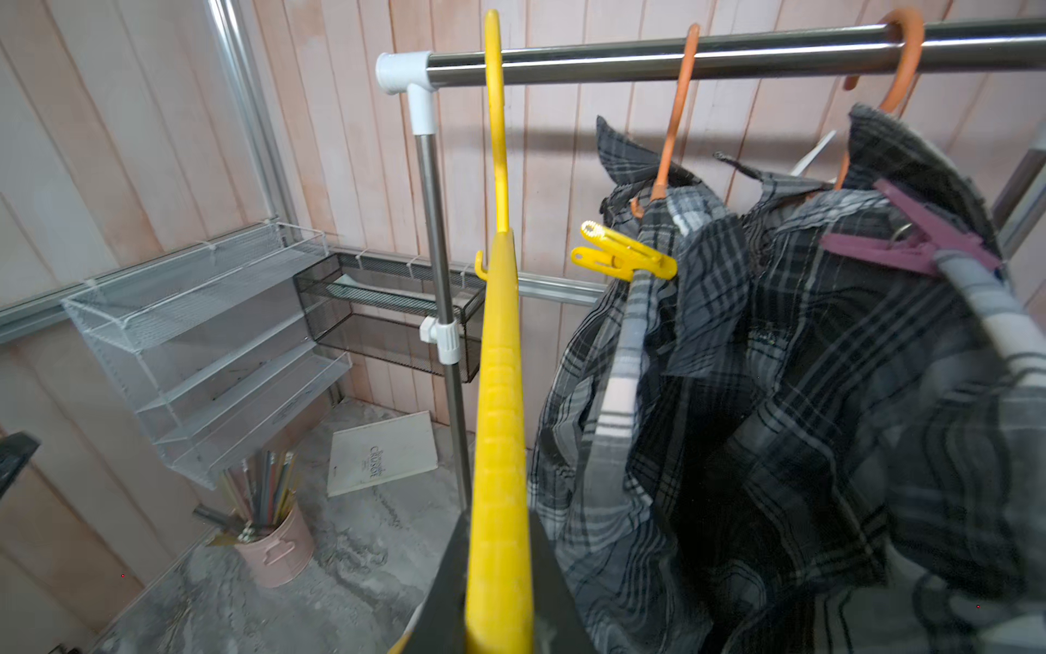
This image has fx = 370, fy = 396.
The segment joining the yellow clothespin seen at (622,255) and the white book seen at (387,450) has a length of 73.4 cm.
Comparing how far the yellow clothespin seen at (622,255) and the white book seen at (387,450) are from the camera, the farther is the white book.
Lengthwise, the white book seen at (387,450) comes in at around 21.9 cm.
